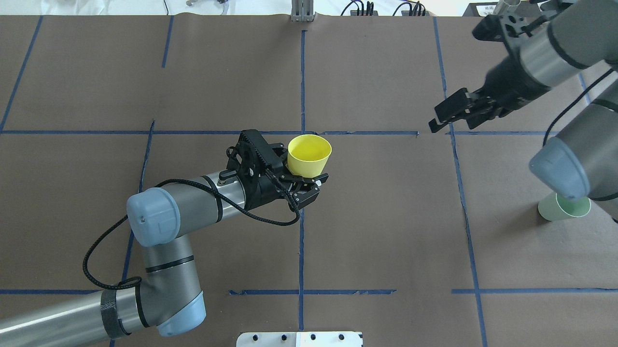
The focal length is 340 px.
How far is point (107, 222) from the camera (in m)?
0.806
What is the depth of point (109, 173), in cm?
85.5
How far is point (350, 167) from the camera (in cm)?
86.3
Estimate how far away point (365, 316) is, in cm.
73.7
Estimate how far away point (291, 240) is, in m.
0.795
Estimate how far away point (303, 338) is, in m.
0.699
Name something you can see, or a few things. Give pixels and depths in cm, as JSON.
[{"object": "aluminium frame post", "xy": [301, 10], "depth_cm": 99.1}]
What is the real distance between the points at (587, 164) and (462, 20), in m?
0.794
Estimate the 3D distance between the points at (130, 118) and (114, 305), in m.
0.570
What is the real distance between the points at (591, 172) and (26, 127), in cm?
119.8
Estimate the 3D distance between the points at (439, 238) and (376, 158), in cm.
24.7
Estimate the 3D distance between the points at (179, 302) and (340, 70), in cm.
73.2
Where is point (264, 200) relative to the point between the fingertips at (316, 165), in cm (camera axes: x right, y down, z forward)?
-8.5, 6.0, -10.2
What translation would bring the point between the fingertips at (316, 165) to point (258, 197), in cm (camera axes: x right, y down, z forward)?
-9.4, 5.3, -11.9
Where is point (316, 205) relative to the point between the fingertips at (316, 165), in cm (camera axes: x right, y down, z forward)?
0.3, 9.3, 17.4
